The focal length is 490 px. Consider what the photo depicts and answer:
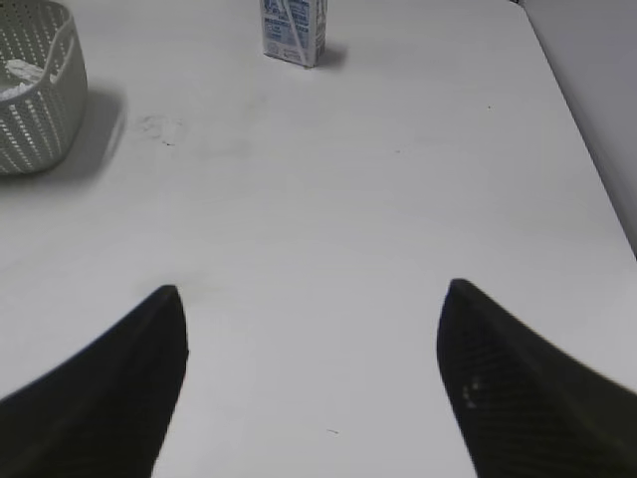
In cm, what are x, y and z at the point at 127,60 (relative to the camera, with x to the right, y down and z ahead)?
(-21.0, -17.5, 53.5)

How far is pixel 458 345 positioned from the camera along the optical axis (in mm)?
108

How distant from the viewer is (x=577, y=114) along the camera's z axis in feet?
1.73

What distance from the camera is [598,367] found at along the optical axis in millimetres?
340

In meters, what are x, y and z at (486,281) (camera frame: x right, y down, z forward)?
(0.128, 0.047, 0.379)

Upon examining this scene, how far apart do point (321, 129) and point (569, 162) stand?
235 mm

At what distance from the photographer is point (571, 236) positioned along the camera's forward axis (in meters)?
0.41

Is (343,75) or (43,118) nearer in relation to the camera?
(43,118)

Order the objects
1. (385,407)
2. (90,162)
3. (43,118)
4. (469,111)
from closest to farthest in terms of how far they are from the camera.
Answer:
1. (385,407)
2. (43,118)
3. (90,162)
4. (469,111)

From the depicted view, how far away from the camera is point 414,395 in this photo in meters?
0.32

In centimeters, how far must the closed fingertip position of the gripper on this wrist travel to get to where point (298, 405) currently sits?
21.7

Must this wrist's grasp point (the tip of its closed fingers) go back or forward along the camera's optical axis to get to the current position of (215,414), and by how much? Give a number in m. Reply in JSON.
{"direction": "forward", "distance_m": 0.190}

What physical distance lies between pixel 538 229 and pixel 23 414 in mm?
410

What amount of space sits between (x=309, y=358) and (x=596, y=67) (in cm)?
42.0

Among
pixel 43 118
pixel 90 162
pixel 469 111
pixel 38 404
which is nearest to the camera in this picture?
pixel 38 404

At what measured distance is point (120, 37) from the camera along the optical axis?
0.56 metres

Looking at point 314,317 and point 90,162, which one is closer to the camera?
point 314,317

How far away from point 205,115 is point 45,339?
0.25m

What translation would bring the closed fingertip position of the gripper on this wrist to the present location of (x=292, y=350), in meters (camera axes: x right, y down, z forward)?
(-0.019, 0.064, 0.218)

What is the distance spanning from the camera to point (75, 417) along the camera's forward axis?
0.224 ft

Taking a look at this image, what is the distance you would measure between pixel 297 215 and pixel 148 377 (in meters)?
0.32

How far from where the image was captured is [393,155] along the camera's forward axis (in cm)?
45.9

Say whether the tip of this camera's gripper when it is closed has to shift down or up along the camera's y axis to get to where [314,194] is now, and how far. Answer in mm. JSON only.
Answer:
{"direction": "up", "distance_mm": 49}

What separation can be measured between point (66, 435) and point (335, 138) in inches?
16.64

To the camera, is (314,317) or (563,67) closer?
(314,317)

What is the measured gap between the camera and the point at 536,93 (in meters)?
0.52

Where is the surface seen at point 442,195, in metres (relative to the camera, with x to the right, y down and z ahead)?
(0.107, -0.022, 0.431)
